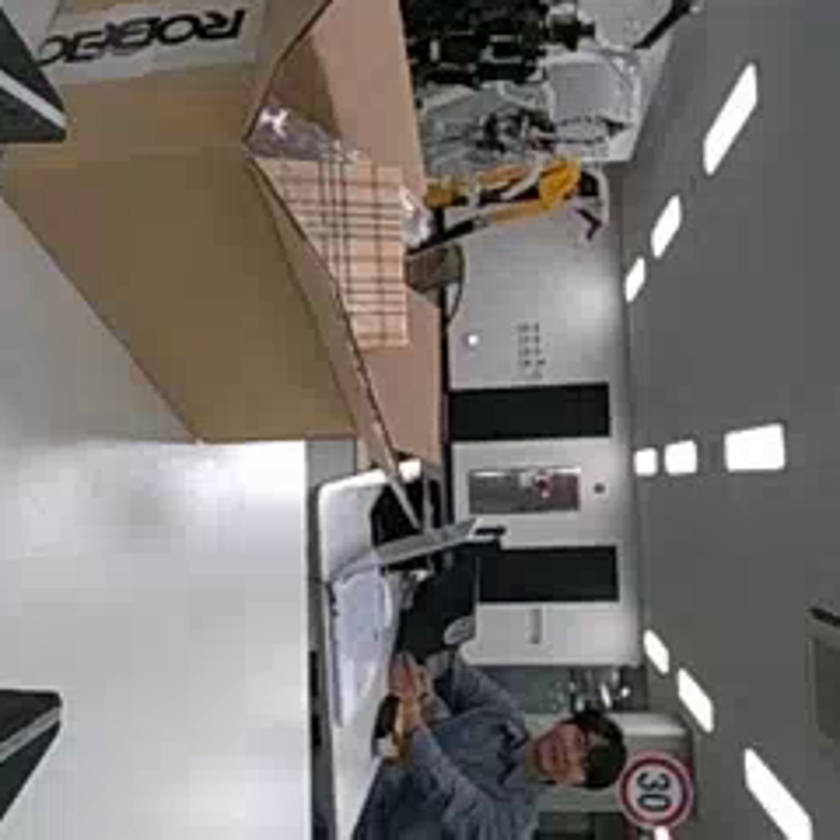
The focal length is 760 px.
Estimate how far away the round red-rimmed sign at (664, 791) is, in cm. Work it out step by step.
Physical size ~ 42.9 cm
Endpoints: (621, 791), (691, 791)
Size in pixels = 691 - 621 = 70 px
Distance from the camera = focal length * physical size / size in pixels = 760 * 42.9 / 70 = 465.8 cm
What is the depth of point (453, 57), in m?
3.04
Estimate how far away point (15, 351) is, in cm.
31.6
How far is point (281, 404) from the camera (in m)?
0.44
